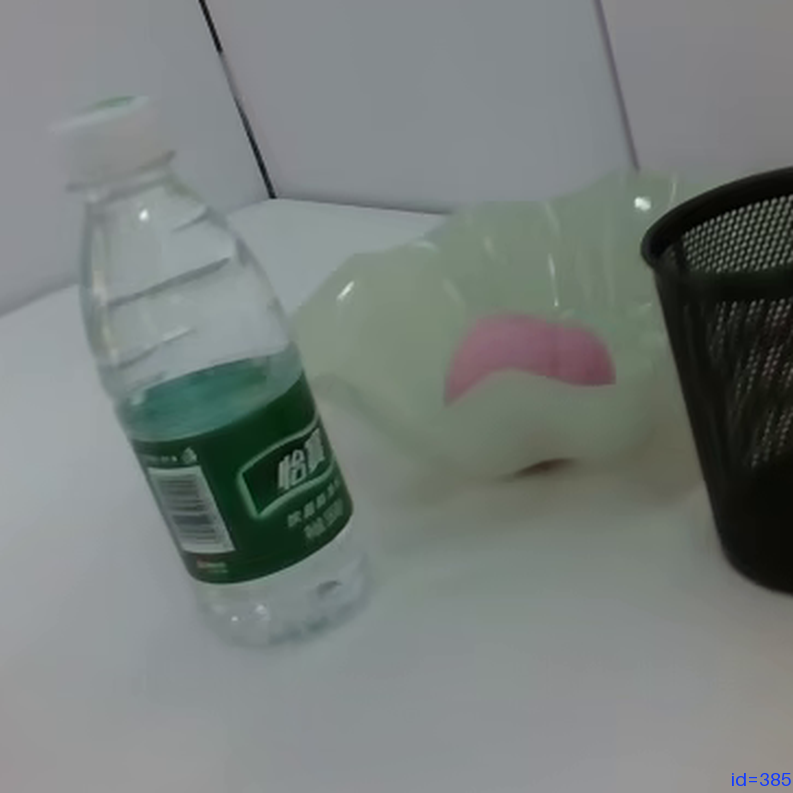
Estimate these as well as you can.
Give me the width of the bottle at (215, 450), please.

about 5.7 cm

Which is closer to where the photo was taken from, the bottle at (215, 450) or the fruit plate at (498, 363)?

the bottle

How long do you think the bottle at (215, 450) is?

about 17.8 cm

